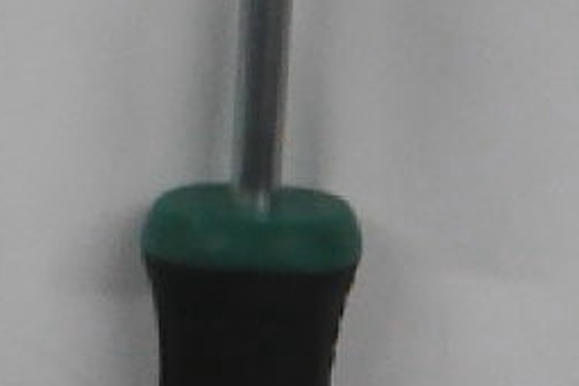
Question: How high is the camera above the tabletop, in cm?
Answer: 14.7 centimetres

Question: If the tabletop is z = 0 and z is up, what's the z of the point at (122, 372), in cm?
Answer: 0.0 centimetres

